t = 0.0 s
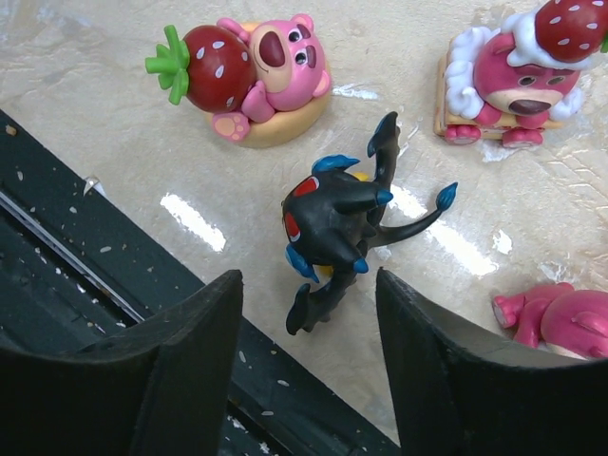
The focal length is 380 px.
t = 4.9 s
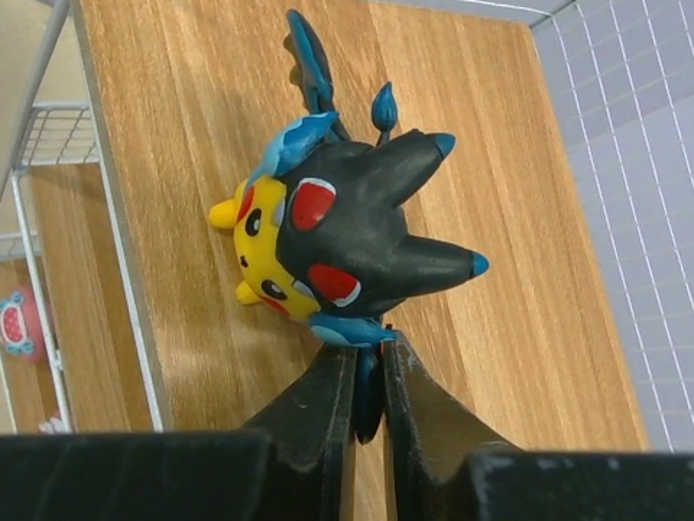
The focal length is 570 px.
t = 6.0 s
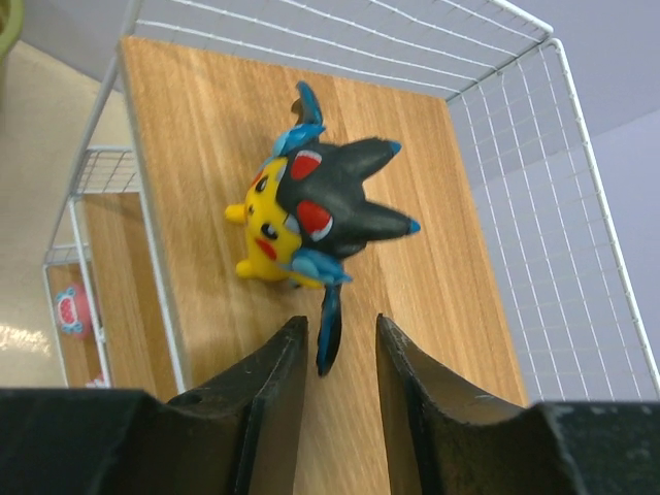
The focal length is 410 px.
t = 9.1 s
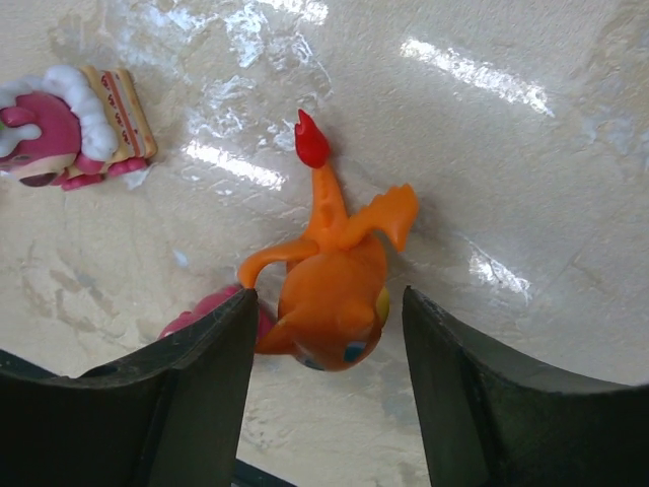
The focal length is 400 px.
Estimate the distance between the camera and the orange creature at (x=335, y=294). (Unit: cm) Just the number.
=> 12.2
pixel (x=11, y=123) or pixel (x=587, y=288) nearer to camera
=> pixel (x=11, y=123)
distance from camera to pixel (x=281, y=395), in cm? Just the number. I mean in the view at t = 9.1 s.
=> 20.8
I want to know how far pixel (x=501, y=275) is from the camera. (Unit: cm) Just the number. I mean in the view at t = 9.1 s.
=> 16.5
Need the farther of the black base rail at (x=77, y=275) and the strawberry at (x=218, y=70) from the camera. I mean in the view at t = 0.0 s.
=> black base rail
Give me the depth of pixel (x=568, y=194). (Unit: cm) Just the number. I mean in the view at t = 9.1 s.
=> 15.0
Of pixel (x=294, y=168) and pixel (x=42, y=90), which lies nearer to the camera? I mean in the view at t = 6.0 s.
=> pixel (x=294, y=168)
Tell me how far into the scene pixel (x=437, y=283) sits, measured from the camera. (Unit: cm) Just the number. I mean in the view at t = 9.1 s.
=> 17.2
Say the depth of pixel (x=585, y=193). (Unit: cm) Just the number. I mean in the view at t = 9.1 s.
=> 14.9
